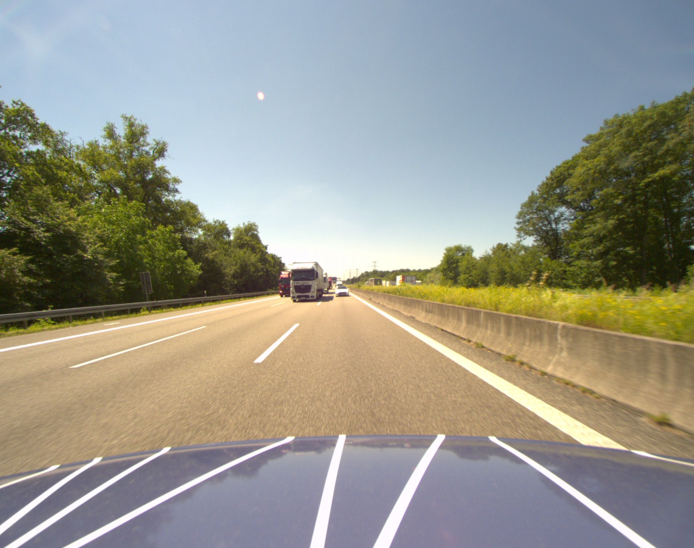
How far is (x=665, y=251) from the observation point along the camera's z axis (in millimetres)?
41320

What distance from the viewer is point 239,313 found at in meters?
18.0

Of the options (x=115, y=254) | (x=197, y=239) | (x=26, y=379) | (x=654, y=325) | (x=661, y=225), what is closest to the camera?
(x=654, y=325)

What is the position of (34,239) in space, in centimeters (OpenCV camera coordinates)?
(-1988, -214, 1840)

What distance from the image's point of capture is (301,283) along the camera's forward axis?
93.1 ft

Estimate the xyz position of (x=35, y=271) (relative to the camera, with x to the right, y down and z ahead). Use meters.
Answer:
(-19.38, -0.10, 17.89)

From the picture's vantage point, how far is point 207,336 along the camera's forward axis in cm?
990

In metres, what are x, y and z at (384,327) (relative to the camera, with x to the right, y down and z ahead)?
(1.39, 2.00, 10.77)

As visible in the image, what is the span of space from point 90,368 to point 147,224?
2729 centimetres

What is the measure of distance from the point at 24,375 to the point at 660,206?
60.6 metres

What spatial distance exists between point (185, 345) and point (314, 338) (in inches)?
151

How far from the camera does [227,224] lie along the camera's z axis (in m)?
72.9

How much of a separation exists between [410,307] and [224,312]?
1316 centimetres

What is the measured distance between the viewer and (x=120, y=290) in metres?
27.5

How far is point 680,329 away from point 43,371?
36.5 ft

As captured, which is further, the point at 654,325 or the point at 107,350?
the point at 107,350

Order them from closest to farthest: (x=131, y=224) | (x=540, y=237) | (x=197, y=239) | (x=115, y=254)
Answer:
1. (x=115, y=254)
2. (x=131, y=224)
3. (x=197, y=239)
4. (x=540, y=237)

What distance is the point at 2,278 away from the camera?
15.1 metres

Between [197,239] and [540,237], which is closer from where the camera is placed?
[197,239]

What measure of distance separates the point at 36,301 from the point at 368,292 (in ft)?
86.6

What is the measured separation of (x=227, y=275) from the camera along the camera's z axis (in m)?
50.1

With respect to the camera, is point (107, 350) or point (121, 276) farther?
point (121, 276)

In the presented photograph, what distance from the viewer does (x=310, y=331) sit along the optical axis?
10525 millimetres
